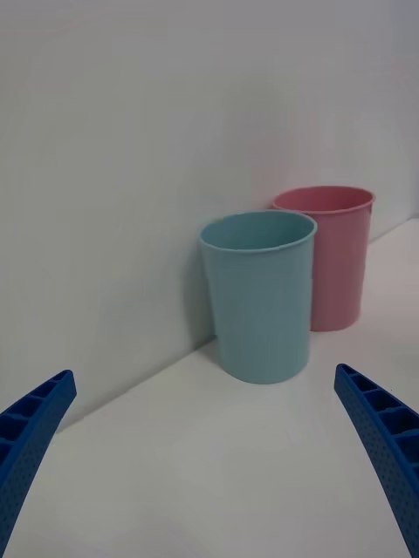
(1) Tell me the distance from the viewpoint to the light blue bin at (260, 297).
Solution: 17.7 inches
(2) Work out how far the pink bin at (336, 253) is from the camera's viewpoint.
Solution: 21.5 inches
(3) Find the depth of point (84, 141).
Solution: 15.5 inches
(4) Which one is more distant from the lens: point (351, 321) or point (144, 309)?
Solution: point (351, 321)
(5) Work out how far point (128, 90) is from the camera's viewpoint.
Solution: 16.0 inches
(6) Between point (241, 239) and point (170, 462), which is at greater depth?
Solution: point (241, 239)
